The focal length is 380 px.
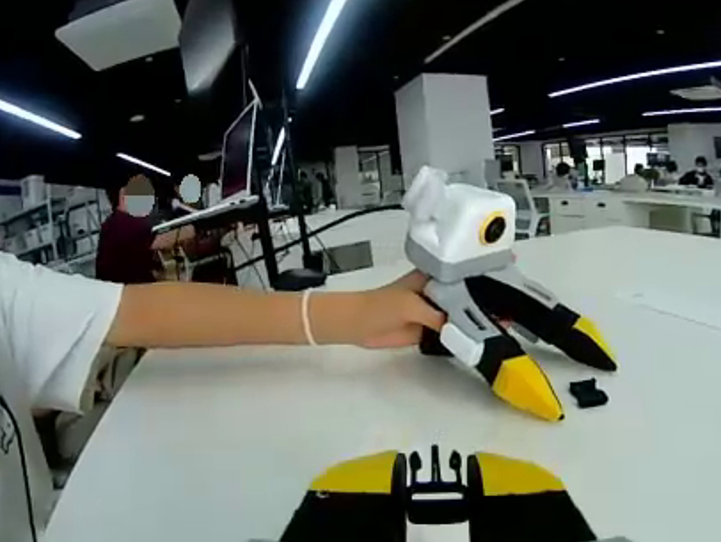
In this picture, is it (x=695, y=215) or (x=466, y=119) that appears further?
(x=466, y=119)

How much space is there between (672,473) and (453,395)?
15.9cm

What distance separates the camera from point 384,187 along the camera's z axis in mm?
5907

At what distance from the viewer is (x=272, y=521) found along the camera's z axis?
0.16 m

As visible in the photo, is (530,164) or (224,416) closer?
(224,416)

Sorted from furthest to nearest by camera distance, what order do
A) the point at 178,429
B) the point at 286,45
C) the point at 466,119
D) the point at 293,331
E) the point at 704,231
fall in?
the point at 466,119 > the point at 286,45 > the point at 704,231 > the point at 293,331 > the point at 178,429

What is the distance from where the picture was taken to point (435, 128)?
4724 millimetres

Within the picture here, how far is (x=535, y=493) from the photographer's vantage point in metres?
0.07

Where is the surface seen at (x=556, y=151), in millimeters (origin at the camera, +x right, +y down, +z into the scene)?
(2885, -1877, 4926)

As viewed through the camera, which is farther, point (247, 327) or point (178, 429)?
point (247, 327)

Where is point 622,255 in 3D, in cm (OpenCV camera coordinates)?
(47.0, -3.6, 56.0)

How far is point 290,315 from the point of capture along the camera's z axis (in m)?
0.33

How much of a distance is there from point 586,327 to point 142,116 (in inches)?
224.31

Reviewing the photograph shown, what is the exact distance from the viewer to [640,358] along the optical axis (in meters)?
0.23

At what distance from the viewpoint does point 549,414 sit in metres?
0.19

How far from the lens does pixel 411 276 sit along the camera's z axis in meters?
0.31

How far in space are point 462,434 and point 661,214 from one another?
10.023ft

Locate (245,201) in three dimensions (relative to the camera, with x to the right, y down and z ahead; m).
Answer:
(-0.270, -0.160, 0.835)

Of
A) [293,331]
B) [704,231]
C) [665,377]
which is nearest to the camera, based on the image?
[665,377]

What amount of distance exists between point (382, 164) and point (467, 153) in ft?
5.02

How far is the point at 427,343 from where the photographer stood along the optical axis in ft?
1.02

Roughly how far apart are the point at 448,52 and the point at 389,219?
3.12 meters

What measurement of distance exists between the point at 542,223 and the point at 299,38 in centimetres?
318.4
